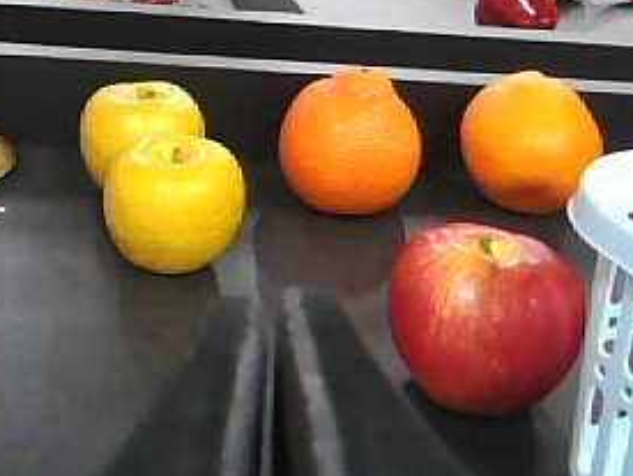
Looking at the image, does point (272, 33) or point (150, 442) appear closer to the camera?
point (150, 442)

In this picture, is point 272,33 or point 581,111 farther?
point 272,33

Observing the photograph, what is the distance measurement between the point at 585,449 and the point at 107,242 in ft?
1.05

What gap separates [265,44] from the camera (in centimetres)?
90.0

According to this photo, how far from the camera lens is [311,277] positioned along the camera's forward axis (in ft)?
2.29

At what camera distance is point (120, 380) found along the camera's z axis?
0.59 metres

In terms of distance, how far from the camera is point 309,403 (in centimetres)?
9.6

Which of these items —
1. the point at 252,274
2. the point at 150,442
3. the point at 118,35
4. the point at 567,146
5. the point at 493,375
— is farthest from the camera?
the point at 118,35

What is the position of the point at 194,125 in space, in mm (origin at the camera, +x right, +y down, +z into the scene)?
(-79, -74, 742)

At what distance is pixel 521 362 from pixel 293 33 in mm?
428

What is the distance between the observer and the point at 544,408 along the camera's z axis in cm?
59.6

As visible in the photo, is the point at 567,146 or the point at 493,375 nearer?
the point at 493,375

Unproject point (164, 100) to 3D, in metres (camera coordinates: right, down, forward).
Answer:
(-0.099, -0.090, 0.737)

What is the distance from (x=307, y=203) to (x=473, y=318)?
23.6 centimetres

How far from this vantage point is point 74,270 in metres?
0.67

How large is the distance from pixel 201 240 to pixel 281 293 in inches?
2.36

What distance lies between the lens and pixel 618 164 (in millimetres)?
493

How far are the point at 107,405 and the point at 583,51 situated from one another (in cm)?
54.2

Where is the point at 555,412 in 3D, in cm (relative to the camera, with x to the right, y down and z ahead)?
(12.1, 8.7, 59.5)

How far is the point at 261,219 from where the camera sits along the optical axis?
0.76 m

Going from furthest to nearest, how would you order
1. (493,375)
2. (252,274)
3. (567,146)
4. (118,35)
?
(118,35) → (567,146) → (252,274) → (493,375)

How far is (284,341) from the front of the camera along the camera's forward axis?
112mm

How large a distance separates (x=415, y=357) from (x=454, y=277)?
4.5 centimetres
